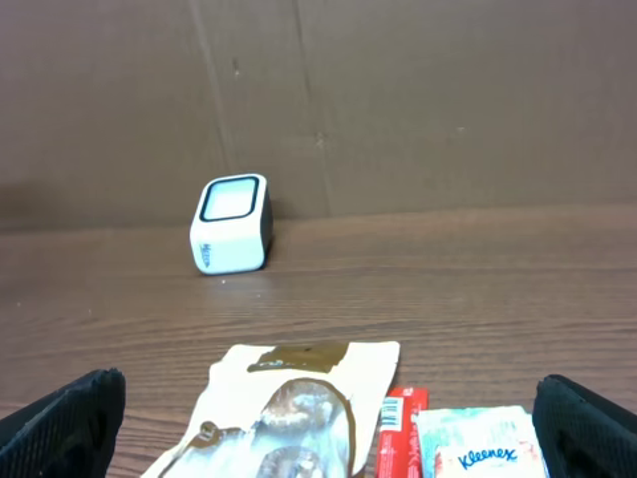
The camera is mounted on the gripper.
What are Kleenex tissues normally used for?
They are used for wiping the nose or face.
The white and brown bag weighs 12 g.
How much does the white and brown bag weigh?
12 g
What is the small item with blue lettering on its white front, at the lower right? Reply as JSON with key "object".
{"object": "Kleenex tissue pack"}
please estimate depth for the Kleenex tissue pack at [481, 445]
A rough figure will do. Reply in plain English.
As far as I can tell, the Kleenex tissue pack at [481, 445] is 9 inches from the camera.
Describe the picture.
Black gripper fingers frame a wooden surface holding a small white device, a white and brown bag, a red pack and a Kleenex pack, with a brown wall behind.
